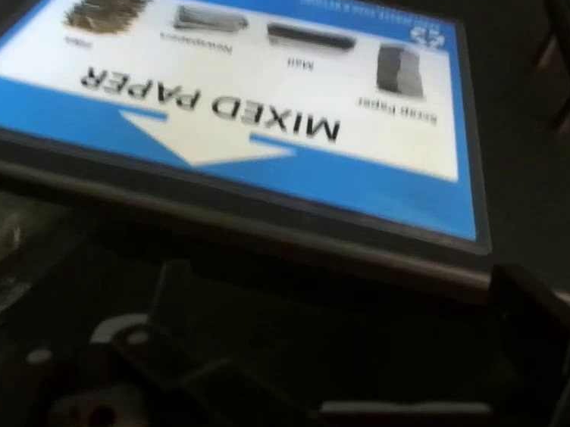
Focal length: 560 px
Query: Please tell me the depth of the point at (223, 131) as seen from the camera.
(1) 297 millimetres
(2) 553 millimetres
Result: 1
Query: By what amount is the point at (289, 28) deeper than the point at (214, 204)?
(1) 59 millimetres
(2) 126 millimetres
(3) 28 millimetres
(4) 265 millimetres
Result: 2
Query: Which is the closer of the two, the point at (338, 20) or the point at (453, 139)?
(1) the point at (453, 139)
(2) the point at (338, 20)
Result: 1
Query: Can you tell how far the point at (350, 247) is from the camera?
(1) 885 millimetres
(2) 479 millimetres
(3) 259 millimetres
Result: 3
Query: Estimate the camera's range to the point at (440, 130).
(1) 103 millimetres
(2) 57 millimetres
(3) 329 millimetres
(4) 184 millimetres
Result: 3
Query: Estimate how far the point at (223, 131) lies from the point at (338, 20) in the physical scene.
(1) 105 millimetres
(2) 67 millimetres
(3) 163 millimetres
(4) 43 millimetres
Result: 3
